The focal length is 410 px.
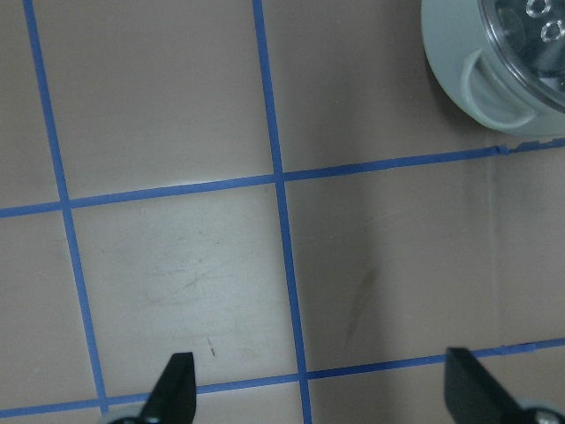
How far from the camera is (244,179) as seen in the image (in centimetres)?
45.4

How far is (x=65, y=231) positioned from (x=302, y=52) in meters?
0.328

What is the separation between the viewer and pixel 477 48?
0.330m

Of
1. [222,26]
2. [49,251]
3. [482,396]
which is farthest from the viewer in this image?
[49,251]

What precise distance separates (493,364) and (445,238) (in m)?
0.168

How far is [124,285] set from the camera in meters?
0.467

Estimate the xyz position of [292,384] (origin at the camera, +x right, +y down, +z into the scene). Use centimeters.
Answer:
(0.7, 20.7, 48.8)

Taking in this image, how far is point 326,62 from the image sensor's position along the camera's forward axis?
1.443ft

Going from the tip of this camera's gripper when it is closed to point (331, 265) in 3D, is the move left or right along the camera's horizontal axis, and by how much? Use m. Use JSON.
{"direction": "right", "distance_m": 0.040}

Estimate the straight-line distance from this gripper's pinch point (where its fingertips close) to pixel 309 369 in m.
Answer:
0.351

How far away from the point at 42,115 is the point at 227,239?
24.0 centimetres

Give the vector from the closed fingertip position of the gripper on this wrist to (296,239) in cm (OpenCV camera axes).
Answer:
(-0.1, -2.6, 30.4)

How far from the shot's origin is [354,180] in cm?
45.7

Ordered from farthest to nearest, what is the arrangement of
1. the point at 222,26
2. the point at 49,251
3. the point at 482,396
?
the point at 49,251 > the point at 222,26 > the point at 482,396

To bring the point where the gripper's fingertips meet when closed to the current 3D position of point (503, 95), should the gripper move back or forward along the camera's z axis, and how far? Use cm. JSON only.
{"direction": "forward", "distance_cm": 17.7}

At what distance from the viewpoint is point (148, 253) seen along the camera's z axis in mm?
463

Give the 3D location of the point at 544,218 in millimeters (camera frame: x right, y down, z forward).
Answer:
(297, 8, 468)

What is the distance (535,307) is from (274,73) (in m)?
0.407

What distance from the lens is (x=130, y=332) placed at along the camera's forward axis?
0.475 m

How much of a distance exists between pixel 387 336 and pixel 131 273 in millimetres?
308

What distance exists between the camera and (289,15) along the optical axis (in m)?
0.432

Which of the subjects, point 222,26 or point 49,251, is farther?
point 49,251

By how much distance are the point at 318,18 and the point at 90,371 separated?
0.477 metres

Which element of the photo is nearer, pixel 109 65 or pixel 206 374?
pixel 109 65

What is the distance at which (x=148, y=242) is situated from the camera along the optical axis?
1.513ft

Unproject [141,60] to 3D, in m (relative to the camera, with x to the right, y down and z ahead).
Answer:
(-0.154, -0.161, 0.434)
